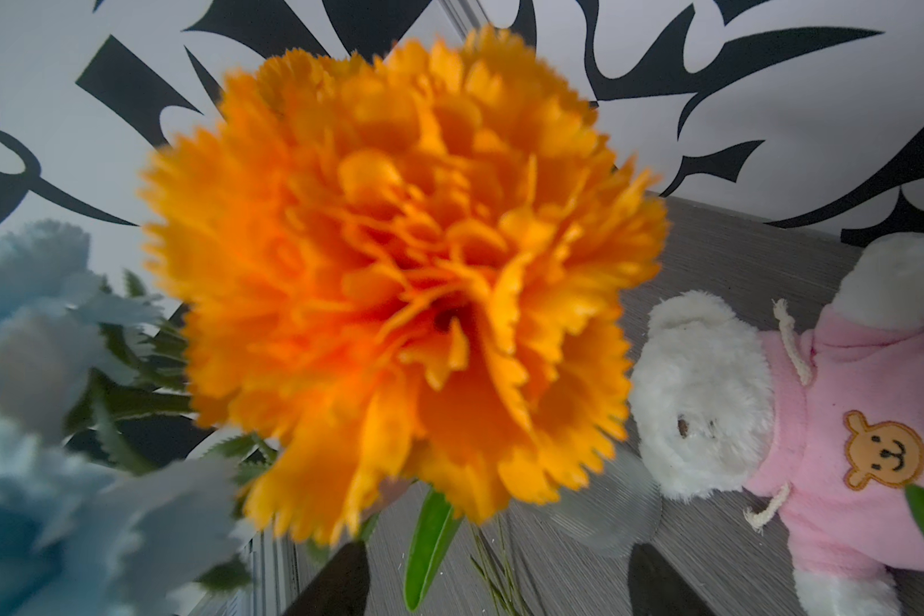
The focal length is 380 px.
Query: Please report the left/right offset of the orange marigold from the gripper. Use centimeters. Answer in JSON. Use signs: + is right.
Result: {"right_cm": -1.4}
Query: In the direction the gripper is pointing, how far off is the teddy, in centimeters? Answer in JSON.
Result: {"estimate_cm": 11.3}
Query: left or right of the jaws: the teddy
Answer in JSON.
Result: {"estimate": "right"}
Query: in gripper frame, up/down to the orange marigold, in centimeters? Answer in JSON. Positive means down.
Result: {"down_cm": -7.8}
